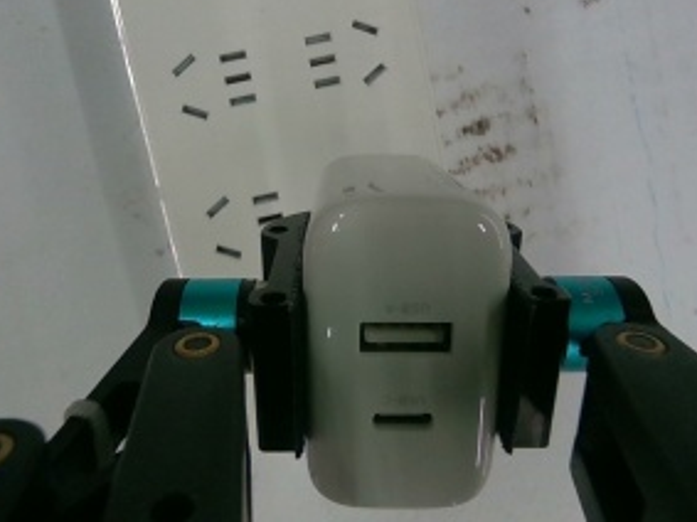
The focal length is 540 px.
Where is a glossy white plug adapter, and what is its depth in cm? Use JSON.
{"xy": [407, 244], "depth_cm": 7.7}
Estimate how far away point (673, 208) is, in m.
0.200
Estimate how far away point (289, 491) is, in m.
0.200
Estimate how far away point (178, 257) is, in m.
0.160
